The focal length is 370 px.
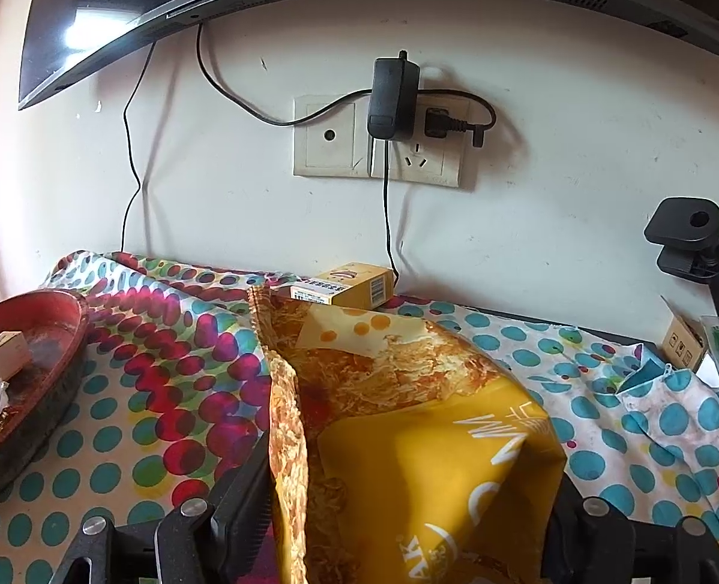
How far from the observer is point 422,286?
37.8cm

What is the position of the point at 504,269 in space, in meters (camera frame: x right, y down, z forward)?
(0.142, -0.025, 0.344)

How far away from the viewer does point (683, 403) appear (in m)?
0.177

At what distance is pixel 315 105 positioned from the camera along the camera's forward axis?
0.333 metres

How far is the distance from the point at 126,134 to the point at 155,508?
0.496m

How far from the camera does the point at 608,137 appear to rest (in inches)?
10.25

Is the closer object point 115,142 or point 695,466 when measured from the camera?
point 695,466

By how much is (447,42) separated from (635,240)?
0.259m

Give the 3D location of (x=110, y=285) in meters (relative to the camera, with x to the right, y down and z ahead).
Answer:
(-0.322, -0.019, 0.400)

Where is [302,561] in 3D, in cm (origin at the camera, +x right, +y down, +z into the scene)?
(-1.2, 5.1, 5.6)

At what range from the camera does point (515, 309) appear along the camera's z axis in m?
0.355

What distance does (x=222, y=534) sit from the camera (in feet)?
0.203

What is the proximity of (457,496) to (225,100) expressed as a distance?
0.437m

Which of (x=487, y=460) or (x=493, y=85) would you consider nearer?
(x=487, y=460)

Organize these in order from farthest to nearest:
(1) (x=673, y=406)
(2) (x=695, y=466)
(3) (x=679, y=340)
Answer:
(3) (x=679, y=340)
(1) (x=673, y=406)
(2) (x=695, y=466)

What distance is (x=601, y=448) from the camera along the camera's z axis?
181 millimetres

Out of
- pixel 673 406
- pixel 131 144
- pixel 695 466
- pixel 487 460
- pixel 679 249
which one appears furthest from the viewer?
pixel 131 144

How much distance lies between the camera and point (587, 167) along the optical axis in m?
0.279

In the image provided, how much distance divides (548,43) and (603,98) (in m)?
0.070

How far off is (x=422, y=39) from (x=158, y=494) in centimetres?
40.2

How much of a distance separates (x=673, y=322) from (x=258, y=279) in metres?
0.469

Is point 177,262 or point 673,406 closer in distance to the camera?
point 673,406

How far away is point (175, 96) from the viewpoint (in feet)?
1.245
